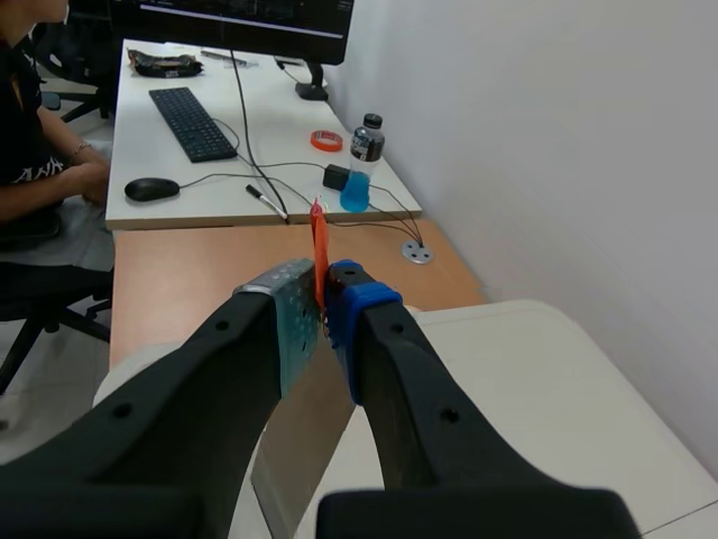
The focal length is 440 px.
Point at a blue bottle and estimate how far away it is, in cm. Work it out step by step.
Position in the image: (367, 143)
Edge pixels: (351, 211), (375, 114)
Size in the image = sqrt((375 - 351)^2 + (211 - 114)^2) = 100 px
True size ≈ 22.1 cm
Distance = focal length * true size / size in the image = 440 * 22.1 / 100 = 97.2 cm
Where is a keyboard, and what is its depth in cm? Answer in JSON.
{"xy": [195, 129], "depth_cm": 108.9}
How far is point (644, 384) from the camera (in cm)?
61.7
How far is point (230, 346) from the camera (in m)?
0.083
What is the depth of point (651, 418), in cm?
46.9
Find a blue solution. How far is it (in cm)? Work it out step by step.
Position in the image: (355, 193)
Edge pixels: (353, 211), (356, 171)
Size in the image = sqrt((356 - 353)^2 + (211 - 171)^2) = 40 px
True size ≈ 9.0 cm
Distance = focal length * true size / size in the image = 440 * 9.0 / 40 = 99.0 cm
